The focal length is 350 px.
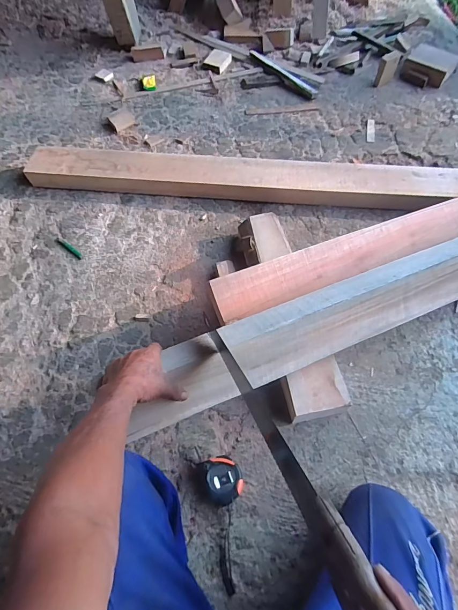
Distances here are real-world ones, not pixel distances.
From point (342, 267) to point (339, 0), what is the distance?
1.39 metres

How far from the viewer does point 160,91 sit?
1.34m

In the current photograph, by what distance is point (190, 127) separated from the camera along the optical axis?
1.24 m

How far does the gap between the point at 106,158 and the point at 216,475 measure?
0.94 meters

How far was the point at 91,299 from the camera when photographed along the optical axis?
901 millimetres

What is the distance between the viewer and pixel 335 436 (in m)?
0.73

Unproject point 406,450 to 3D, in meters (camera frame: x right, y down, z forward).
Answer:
(0.361, 0.295, 0.712)

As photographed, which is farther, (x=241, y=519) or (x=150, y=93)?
(x=150, y=93)

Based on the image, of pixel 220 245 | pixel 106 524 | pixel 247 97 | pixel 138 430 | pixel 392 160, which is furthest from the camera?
pixel 247 97

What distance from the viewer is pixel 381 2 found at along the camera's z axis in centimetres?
161.8

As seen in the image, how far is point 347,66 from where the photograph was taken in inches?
53.43

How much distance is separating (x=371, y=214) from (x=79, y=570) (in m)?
1.04

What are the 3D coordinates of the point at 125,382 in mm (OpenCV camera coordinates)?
(-146, 110, 497)

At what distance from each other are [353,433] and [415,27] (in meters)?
1.69

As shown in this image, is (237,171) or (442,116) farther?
(442,116)

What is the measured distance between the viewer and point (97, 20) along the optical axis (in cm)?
151.8

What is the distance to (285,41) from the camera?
1407 millimetres

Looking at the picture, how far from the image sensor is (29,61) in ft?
4.73

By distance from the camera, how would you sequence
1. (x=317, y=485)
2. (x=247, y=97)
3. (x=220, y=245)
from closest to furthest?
(x=317, y=485), (x=220, y=245), (x=247, y=97)

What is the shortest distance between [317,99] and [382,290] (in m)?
0.95

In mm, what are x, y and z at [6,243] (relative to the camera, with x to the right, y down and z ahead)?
(-634, -177, 1001)

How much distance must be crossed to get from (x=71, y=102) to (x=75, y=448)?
4.594 ft
